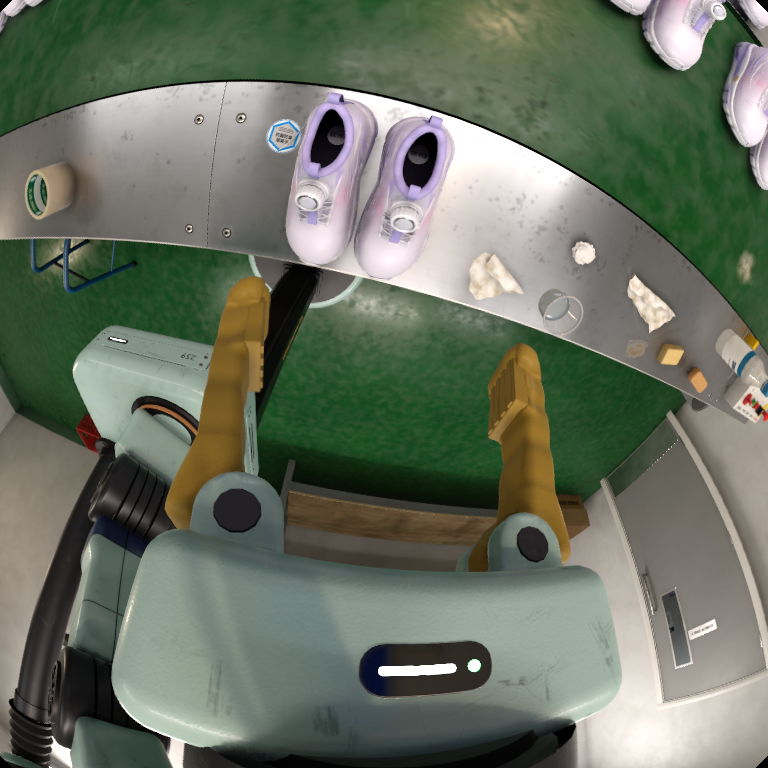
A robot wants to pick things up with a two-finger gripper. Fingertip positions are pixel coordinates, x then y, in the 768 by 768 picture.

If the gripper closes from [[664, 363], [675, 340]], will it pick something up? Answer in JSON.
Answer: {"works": true}

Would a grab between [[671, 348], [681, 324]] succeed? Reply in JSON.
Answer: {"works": false, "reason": "finger_hits_object"}

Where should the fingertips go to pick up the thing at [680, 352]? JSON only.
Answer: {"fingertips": [[666, 367], [670, 335]]}

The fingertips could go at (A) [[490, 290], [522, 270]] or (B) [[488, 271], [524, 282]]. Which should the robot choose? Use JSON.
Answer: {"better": "A", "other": "finger_hits_object"}

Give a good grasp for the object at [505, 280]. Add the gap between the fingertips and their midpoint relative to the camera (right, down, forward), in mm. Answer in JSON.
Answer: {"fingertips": [[492, 285], [515, 267]], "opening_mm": 44, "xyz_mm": [173, -156, 426]}

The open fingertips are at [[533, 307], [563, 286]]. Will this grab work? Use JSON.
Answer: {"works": true}

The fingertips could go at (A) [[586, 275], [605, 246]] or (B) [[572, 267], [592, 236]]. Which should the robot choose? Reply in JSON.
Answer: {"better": "B", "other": "misses"}

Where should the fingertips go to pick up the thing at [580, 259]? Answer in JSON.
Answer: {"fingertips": [[572, 266], [590, 235]]}

